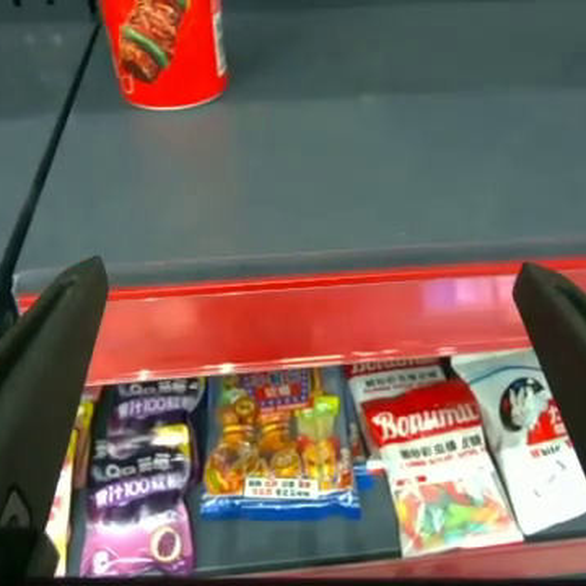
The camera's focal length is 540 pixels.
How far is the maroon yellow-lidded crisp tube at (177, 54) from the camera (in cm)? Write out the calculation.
Actual span ≈ 6.2 cm
Edges: (113, 54), (223, 54)
Span in the image = 223 - 113 = 110 px
Distance = focal length × actual span / span in the image = 540 × 6.2 / 110 = 30.4 cm
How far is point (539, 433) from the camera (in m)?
0.574
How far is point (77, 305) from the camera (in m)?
0.107
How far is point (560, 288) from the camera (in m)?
0.117
